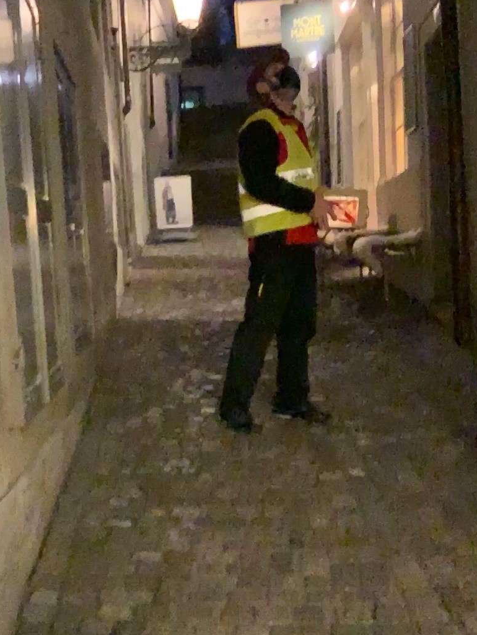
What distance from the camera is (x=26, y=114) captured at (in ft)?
12.0

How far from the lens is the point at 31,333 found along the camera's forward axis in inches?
136

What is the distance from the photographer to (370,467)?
405 centimetres

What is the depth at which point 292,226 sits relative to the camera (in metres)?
4.74

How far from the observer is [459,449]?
4.22 metres

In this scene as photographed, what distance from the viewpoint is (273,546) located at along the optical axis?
128 inches

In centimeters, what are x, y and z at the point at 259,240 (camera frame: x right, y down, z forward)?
(10, -37, 478)

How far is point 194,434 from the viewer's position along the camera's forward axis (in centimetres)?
460

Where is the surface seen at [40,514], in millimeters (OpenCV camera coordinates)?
(-677, 675, 3325)

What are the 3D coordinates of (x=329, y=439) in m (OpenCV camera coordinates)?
(0.41, 0.55, 4.47)

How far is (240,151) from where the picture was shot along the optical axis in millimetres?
4719

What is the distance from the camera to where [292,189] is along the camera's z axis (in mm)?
4739
